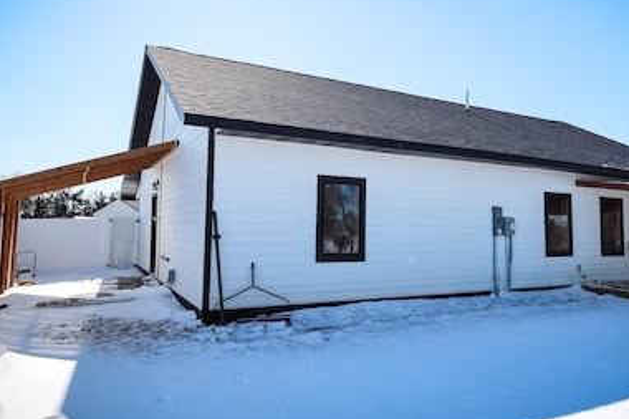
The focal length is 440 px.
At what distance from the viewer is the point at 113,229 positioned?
18.4 m

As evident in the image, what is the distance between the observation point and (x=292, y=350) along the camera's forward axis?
5.76 m

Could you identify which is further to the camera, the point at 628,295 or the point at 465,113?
the point at 465,113

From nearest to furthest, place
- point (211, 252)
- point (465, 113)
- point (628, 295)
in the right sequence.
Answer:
point (211, 252) → point (628, 295) → point (465, 113)

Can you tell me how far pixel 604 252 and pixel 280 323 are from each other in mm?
9134

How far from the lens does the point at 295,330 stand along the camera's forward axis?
675 centimetres

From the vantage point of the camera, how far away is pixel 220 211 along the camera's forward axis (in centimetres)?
731

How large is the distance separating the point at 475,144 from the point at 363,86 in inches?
181

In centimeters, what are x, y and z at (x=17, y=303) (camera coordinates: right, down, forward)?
(-555, 176, 931)

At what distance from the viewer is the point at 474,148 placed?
8955 millimetres

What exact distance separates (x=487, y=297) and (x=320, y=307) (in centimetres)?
388

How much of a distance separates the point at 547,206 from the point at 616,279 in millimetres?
3235

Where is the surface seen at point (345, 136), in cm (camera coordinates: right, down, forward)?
(60, -129, 765)

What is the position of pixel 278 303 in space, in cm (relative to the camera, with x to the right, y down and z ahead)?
(-53, 157, 763)

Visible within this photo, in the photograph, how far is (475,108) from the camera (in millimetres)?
14171

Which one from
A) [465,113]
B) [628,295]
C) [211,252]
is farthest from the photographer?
[465,113]

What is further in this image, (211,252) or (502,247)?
(502,247)

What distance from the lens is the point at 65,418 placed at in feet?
12.5

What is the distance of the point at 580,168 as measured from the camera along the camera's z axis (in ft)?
33.9

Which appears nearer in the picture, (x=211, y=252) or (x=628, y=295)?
(x=211, y=252)

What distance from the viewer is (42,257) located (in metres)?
17.5

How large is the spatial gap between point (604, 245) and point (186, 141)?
35.3 ft

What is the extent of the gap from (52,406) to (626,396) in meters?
4.98
